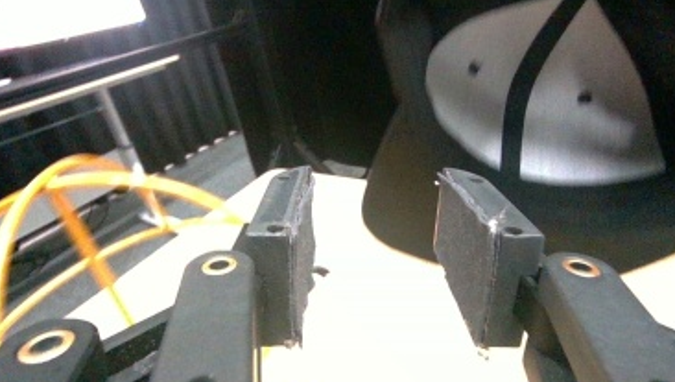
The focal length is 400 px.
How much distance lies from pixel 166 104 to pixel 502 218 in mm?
2523

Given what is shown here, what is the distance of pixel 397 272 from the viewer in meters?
0.456

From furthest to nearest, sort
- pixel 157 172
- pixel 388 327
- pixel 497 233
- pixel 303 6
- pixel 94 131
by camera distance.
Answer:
1. pixel 157 172
2. pixel 94 131
3. pixel 303 6
4. pixel 388 327
5. pixel 497 233

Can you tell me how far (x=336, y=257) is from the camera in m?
0.499

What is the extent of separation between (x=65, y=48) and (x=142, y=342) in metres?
2.278

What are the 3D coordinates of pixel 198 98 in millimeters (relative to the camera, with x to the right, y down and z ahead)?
(-869, -576, 2498)

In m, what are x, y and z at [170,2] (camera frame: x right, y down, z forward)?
(-0.951, -1.073, 2.268)

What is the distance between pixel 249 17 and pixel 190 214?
38.05 inches

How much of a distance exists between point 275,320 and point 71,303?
1.757 m

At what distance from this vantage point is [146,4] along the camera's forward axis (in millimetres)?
2157

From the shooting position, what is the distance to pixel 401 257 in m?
0.479

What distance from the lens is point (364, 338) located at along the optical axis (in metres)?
0.384

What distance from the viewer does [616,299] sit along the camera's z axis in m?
0.062

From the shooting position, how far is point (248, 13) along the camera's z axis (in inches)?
54.94

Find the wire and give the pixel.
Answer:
(69, 176)

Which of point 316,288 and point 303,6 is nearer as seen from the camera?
point 316,288

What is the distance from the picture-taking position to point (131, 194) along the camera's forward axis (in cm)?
218.9

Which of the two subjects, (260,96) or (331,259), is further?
(260,96)
